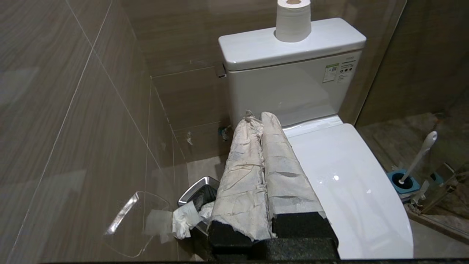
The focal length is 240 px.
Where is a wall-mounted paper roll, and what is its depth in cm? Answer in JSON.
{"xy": [300, 23], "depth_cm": 67.2}
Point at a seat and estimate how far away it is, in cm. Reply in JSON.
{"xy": [357, 194], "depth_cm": 67.8}
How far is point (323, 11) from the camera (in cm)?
86.4
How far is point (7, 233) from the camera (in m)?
0.206
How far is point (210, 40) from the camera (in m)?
0.861
